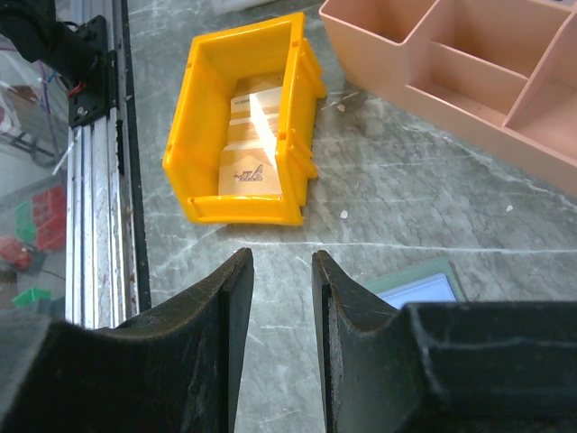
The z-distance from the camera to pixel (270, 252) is 338mm.
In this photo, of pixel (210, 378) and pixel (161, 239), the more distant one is pixel (161, 239).
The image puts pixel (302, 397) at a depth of 289mm.
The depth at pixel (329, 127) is 354mm.
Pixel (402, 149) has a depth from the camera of 319mm.
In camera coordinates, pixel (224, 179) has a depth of 363mm.
